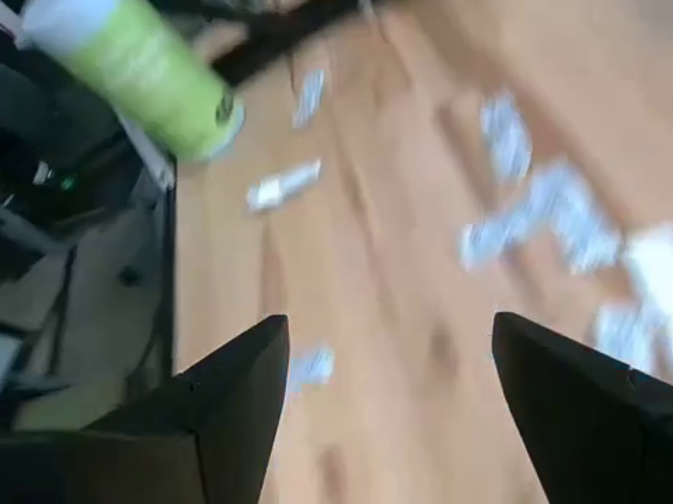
Question: In the left-right direction, how far is the torn white scrap near (282, 186) from the fingers in m?
Answer: 0.086 m left, approximately.

Question: Advance the TCP 0.2 m along its approach direction: would it remain short of the torn white scrap near (282, 186)? Answer yes or no.
Answer: Yes

